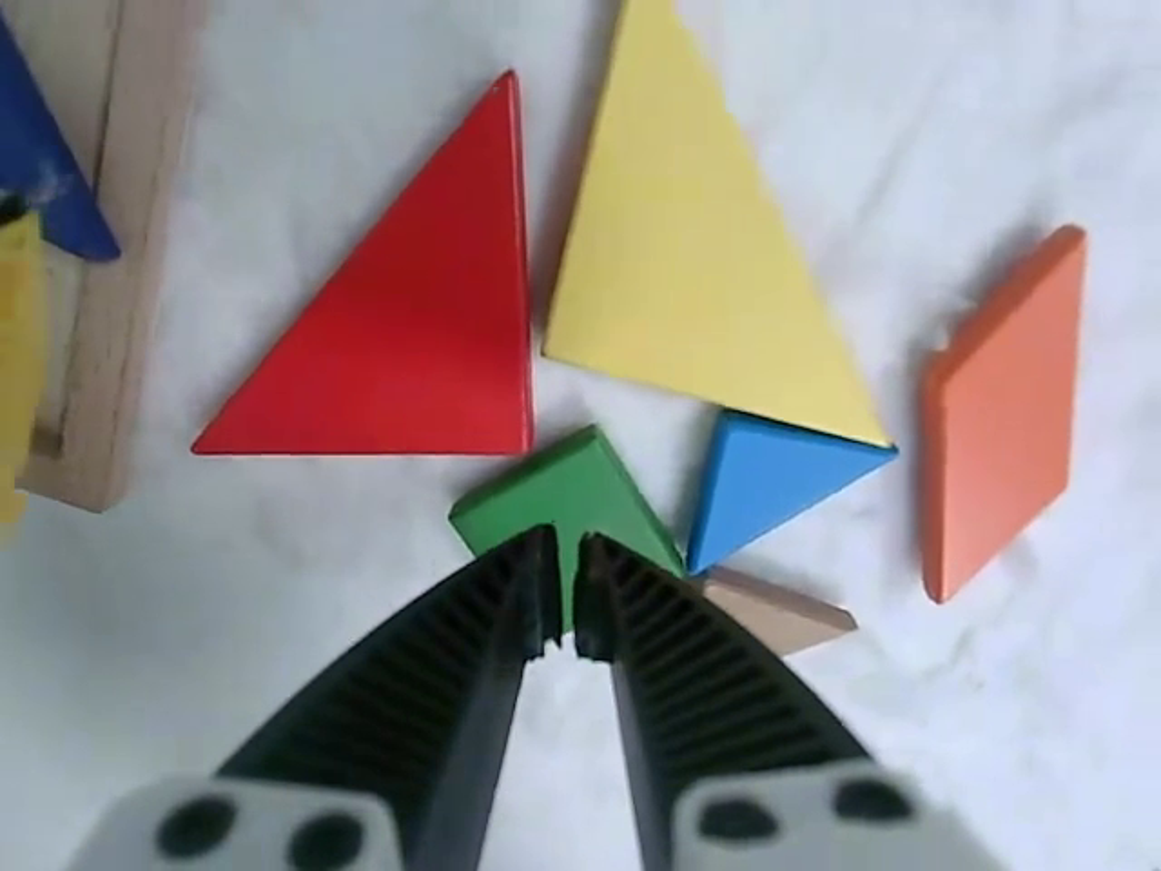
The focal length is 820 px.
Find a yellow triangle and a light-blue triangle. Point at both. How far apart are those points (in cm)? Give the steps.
Yellow triangle: at (686, 294), depth ≈ 14.7 cm
Light-blue triangle: at (771, 470), depth ≈ 15.9 cm
Gap across the image ≈ 3.7 cm
Depth gap = 15.9 - 14.7 = 1.2 cm
Total distance = sqrt(gap across the image^2 + depth gap^2) = sqrt(3.7^2 + 1.2^2) = 3.9 cm
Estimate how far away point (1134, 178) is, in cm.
14.8
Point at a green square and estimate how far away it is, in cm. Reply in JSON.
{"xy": [574, 489], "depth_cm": 16.0}
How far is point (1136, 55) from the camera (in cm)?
14.1
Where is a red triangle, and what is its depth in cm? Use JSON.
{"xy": [405, 358], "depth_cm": 15.2}
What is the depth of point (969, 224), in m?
0.151
